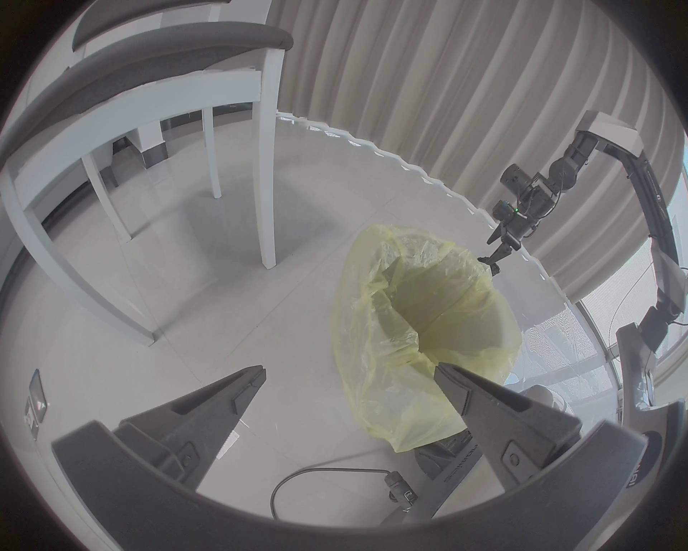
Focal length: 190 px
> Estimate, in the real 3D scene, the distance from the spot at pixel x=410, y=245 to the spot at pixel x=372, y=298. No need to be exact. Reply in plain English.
Around 115 millimeters.
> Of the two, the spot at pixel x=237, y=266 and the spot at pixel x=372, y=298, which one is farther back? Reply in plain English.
Looks like the spot at pixel x=237, y=266.
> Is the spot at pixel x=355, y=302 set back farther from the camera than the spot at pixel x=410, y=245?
nope
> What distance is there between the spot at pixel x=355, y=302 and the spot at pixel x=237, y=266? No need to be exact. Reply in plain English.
It comes to 373 millimeters.
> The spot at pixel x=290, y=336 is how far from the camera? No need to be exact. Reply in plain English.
369 millimeters.
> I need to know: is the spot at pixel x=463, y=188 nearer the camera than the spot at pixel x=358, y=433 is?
nope
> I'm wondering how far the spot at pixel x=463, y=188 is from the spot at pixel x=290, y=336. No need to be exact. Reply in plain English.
Roughly 1389 millimeters in a straight line.
